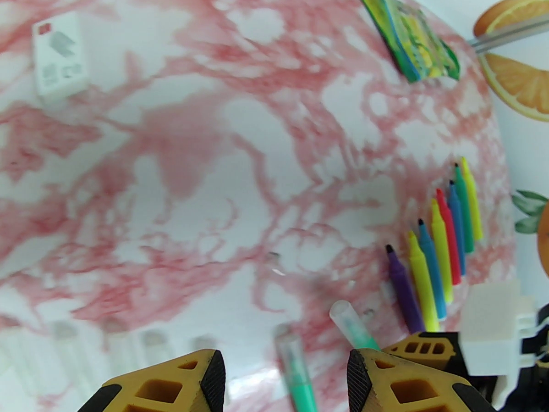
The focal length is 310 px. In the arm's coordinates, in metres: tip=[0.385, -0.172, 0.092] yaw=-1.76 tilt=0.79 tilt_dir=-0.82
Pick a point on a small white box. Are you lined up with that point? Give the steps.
Small white box: pixel (62, 75)
Where the gripper would land if it went straight down: (189, 310)
Gap right in the picture ≈ -0.088 m
Gap up in the picture ≈ 0.120 m
Picture right, in the arm's axes = (cos(yaw), sin(yaw)) = (cos(-1.76), sin(-1.76)) = (-0.188, -0.982)
Picture up, in the arm's axes = (-sin(yaw), cos(yaw)) = (0.982, -0.188)
Move = gap right × picture right + gap up × picture up = -0.088 × (-0.188, -0.982) + 0.120 × (0.982, -0.188) = (0.134, 0.064) m
Target = tip + move = (0.385, -0.172) + (0.134, 0.064) = (0.519, -0.108) m
Length of the move = √(0.134² + 0.064²) = 0.148 m
Lined up (within 0.02 m)? 0.148 ≥ 0.02, so no
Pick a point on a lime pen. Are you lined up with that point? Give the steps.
Lime pen: pixel (290, 348)
Where the gripper would land if it went straight down: (189, 310)
Gap right in the picture ≈ 0.064 m
Gap up in the picture ≈ -0.031 m
Picture right, in the arm's axes = (cos(yaw), sin(yaw)) = (cos(-1.76), sin(-1.76)) = (-0.188, -0.982)
Picture up, in the arm's axes = (-sin(yaw), cos(yaw)) = (0.982, -0.188)
Move = gap right × picture right + gap up × picture up = 0.064 × (-0.188, -0.982) + (-0.031) × (0.982, -0.188) = (-0.042, -0.057) m
Target = tip + move = (0.385, -0.172) + (-0.042, -0.057) = (0.343, -0.229) m
Length of the move = √((-0.042)² + (-0.057)²) = 0.071 m
Lined up (within 0.02 m)? 0.071 ≥ 0.02, so no
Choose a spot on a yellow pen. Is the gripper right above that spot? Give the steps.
Yellow pen: pixel (438, 227)
Where the gripper would land if it went straight down: (189, 310)
Gap right in the picture ≈ 0.252 m
Gap up in the picture ≈ 0.056 m
Picture right, in the arm's axes = (cos(yaw), sin(yaw)) = (cos(-1.76), sin(-1.76)) = (-0.188, -0.982)
Picture up, in the arm's axes = (-sin(yaw), cos(yaw)) = (0.982, -0.188)
Move = gap right × picture right + gap up × picture up = 0.252 × (-0.188, -0.982) + 0.056 × (0.982, -0.188) = (0.008, -0.258) m
Target = tip + move = (0.385, -0.172) + (0.008, -0.258) = (0.393, -0.430) m
Length of the move = √(0.008² + (-0.258)²) = 0.258 m
Lined up (within 0.02 m)? 0.258 ≥ 0.02, so no
